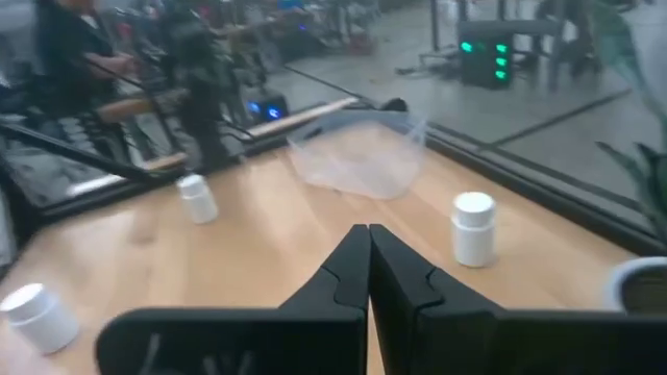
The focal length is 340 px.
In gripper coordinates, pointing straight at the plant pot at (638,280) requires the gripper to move down.
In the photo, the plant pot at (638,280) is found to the right of the gripper.
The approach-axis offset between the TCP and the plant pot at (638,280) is 3.5 in.
